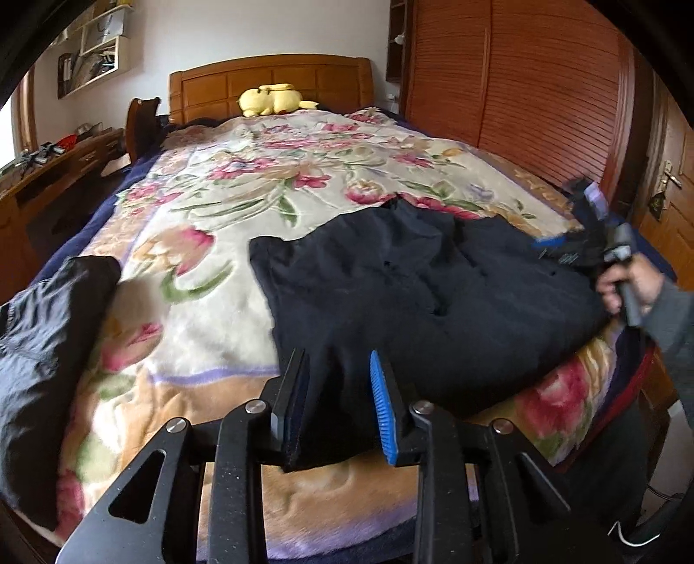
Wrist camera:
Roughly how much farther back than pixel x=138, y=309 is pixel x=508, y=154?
648mm
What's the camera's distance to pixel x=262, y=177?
626mm
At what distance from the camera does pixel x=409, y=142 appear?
953mm
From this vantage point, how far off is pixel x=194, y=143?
1085mm
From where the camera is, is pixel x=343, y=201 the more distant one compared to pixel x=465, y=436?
Yes
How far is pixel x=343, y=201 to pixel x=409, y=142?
667mm
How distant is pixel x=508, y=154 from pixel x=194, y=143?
1534mm
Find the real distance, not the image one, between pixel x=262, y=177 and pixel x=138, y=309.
473mm
